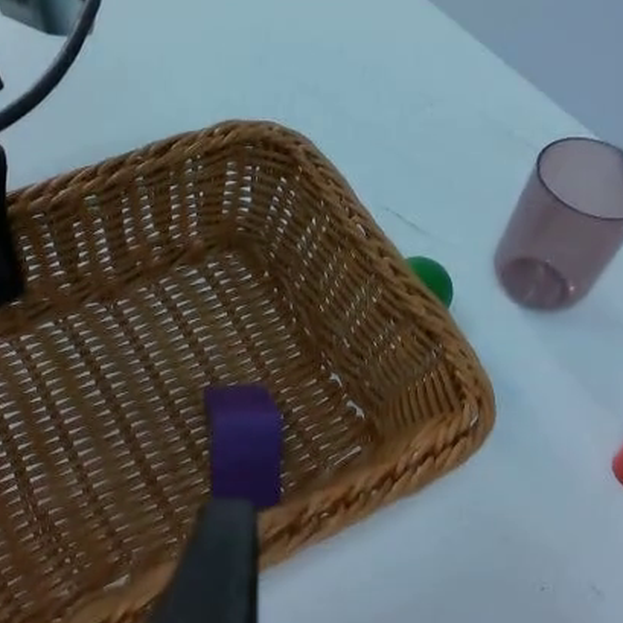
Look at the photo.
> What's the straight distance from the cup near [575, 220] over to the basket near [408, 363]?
roughly 16.4 cm
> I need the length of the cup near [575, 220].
That's around 11.3 cm.
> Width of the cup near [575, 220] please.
Around 6.7 cm across.
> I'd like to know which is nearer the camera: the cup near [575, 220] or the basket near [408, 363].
The basket is nearer.
